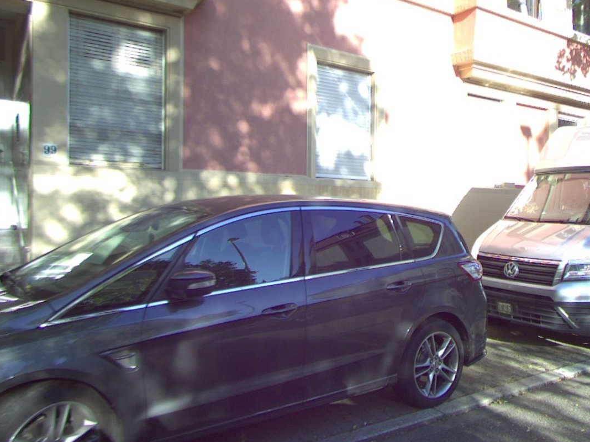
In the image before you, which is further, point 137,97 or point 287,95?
point 287,95

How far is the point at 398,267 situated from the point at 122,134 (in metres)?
4.31

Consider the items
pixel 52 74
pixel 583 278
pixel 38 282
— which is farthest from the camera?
pixel 52 74

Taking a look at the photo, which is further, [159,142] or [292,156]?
[292,156]

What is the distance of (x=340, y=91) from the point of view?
8709 mm

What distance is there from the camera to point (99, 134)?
6869mm

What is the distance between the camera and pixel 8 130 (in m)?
8.08

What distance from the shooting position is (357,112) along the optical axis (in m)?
8.90

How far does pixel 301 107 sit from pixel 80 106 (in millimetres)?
3023

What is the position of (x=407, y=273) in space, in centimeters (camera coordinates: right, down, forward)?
(87, 39, 416)

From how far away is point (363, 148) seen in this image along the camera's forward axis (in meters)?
8.96

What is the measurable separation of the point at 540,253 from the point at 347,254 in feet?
10.3

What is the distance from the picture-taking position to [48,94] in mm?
6470

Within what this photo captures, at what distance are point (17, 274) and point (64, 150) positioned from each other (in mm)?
3113

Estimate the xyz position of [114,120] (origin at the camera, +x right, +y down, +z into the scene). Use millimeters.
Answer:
(-2201, -1194, 6962)

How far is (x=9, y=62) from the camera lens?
8054mm

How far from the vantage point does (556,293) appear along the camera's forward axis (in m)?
5.67

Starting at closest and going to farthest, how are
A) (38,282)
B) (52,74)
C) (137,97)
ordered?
(38,282) → (52,74) → (137,97)

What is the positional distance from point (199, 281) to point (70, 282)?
6.30 ft

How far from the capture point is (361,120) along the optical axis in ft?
29.3

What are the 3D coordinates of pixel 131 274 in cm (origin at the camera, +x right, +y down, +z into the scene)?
(-88, 28, 308)

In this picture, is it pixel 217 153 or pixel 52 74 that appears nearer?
pixel 52 74

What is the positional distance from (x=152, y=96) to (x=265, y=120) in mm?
1566
